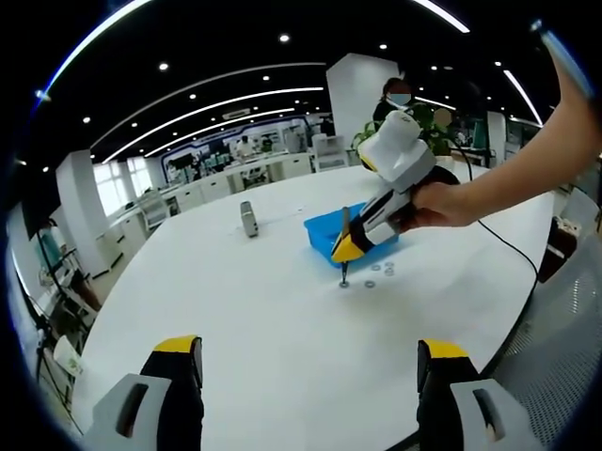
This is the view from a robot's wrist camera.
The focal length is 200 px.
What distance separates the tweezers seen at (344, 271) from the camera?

around 30.0 centimeters

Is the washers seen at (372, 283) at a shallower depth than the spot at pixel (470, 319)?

no

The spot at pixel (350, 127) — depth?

around 303.0 centimeters

